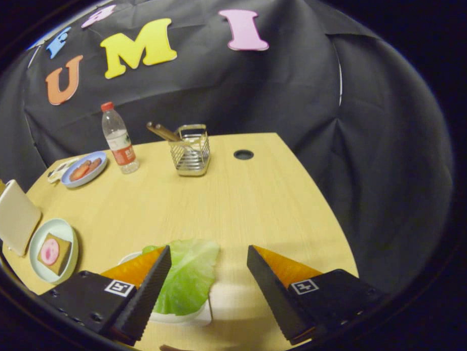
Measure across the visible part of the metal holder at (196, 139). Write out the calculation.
True span ≈ 9.0 cm
Edge pixels: (171, 153), (209, 148)
Apparent span = √((209 - 171)² + (153 - 148)²) = 38 px
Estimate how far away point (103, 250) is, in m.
0.221
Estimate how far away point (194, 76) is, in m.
0.541
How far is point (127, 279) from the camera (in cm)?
7.6
